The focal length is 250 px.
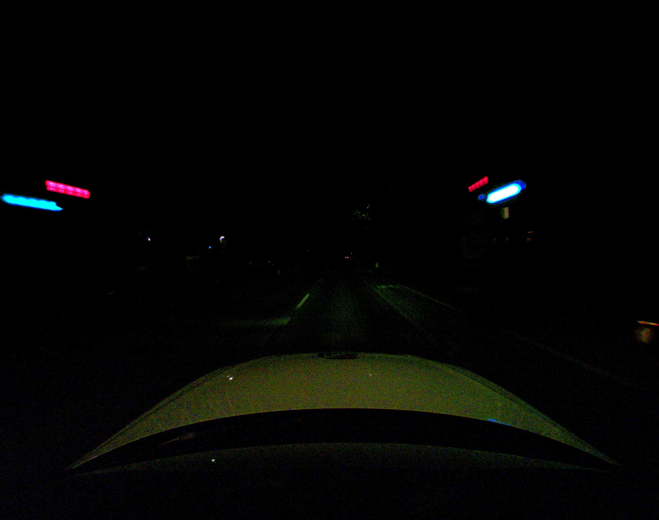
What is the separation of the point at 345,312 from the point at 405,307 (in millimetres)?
1675

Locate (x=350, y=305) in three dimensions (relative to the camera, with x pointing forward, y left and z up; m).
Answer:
(7.85, -0.51, -1.47)

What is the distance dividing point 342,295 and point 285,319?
428 cm

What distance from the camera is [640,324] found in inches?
156

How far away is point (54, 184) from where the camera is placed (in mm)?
4381

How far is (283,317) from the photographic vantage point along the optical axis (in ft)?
20.8

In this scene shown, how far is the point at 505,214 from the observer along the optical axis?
27.2 meters

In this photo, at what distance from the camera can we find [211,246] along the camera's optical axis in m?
48.6

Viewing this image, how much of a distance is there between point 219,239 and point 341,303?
5133 centimetres

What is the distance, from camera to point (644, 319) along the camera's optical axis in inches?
167

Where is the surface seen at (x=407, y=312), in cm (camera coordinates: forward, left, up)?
(627, -187, -135)

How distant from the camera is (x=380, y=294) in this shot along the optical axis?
9.47 meters

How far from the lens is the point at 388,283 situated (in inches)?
493

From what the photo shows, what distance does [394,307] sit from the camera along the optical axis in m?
7.19

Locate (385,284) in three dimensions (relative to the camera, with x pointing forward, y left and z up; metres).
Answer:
(12.27, -2.54, -1.27)
